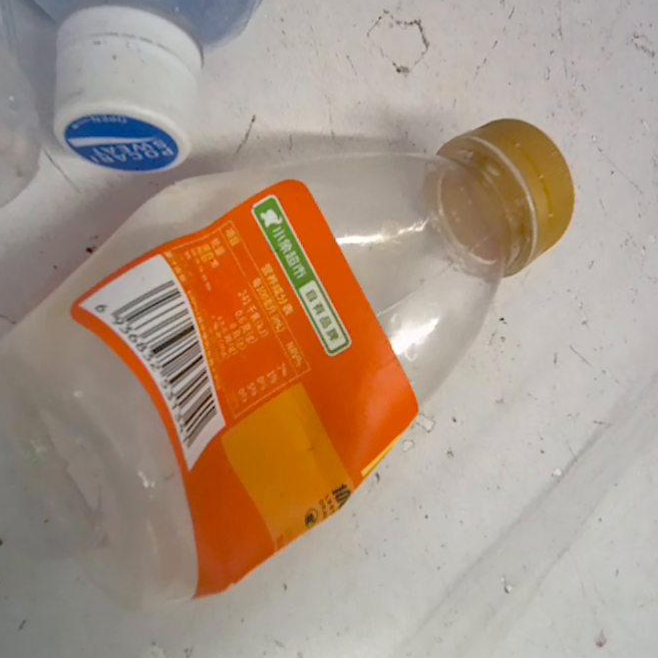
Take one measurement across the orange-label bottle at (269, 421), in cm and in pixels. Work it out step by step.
True size ≈ 7.0 cm
Opposite edges: (174, 241), (321, 519)
Size in pixels = √((321 - 174)² + (519 - 241)²) = 314 px
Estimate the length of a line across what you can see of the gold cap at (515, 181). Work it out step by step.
True size ≈ 3.6 cm
Opposite edges: (484, 124), (550, 246)
Size in pixels = √((550 - 484)² + (246 - 124)²) = 139 px
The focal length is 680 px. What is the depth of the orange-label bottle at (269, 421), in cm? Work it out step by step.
Distance = focal length · true size / size in pixels = 680 · 7.0 / 314 = 15.2 cm
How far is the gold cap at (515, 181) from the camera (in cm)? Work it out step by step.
Distance = focal length · true size / size in pixels = 680 · 3.6 / 139 = 17.6 cm
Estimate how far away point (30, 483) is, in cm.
15.9
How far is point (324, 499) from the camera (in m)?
0.163
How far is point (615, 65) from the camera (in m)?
0.288
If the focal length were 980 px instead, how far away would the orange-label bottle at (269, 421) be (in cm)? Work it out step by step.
Distance = focal length · true size / size in pixels = 980 · 7.0 / 314 = 21.8 cm
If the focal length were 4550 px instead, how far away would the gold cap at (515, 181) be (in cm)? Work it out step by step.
Distance = focal length · true size / size in pixels = 4550 · 3.6 / 139 = 117.8 cm
